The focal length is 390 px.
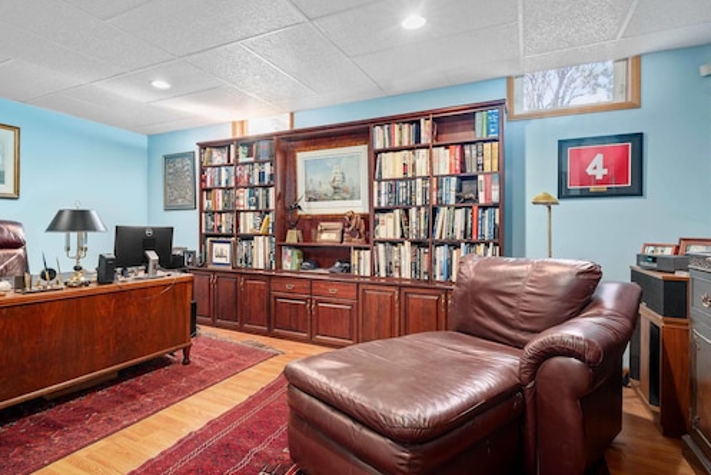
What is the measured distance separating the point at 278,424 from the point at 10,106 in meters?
4.22

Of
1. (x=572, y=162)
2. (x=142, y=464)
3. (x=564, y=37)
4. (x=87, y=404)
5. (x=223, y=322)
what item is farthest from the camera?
(x=223, y=322)

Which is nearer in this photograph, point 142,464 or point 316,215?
point 142,464

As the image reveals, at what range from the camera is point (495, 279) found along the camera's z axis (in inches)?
91.1

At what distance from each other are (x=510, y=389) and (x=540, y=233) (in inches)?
85.7

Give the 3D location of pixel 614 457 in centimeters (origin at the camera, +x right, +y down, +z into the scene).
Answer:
(125, 107, 205)

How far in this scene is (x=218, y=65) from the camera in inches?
120

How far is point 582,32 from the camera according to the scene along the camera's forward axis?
2.72m

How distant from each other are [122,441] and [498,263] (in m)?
2.28

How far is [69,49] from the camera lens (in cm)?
267

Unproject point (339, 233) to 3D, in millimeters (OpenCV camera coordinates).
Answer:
(-183, -40, 4099)

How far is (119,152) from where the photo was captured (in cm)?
488

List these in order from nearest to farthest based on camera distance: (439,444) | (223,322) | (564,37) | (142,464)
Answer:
(439,444)
(142,464)
(564,37)
(223,322)

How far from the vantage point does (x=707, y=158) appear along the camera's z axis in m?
3.03

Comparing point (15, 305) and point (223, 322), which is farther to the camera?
point (223, 322)

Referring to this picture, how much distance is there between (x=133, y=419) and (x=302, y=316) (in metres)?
1.82

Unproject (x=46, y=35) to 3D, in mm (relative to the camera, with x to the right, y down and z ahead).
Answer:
(-2098, -1374, 2443)

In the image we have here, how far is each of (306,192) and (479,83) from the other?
6.50ft

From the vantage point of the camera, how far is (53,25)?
233 centimetres

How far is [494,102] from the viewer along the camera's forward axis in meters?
3.30

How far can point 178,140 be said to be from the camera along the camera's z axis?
5.13 metres

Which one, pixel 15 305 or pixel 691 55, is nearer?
pixel 15 305

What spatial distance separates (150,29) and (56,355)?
2146 mm
